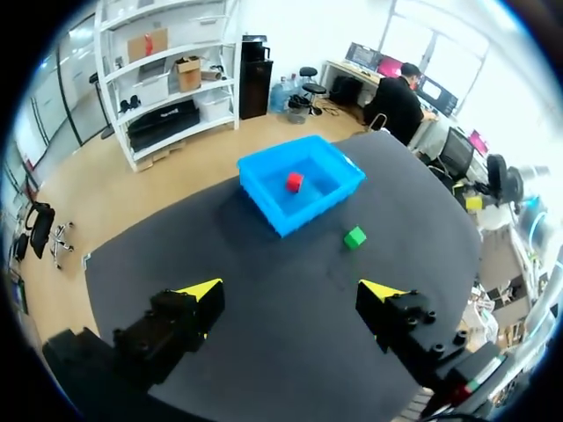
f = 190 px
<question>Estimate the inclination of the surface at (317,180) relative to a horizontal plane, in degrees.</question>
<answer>1</answer>
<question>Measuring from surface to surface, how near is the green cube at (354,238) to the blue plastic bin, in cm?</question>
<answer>6.0</answer>
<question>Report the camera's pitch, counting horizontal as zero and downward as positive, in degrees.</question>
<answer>55</answer>
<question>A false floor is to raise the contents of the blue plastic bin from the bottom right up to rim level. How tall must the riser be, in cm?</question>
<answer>6.9</answer>
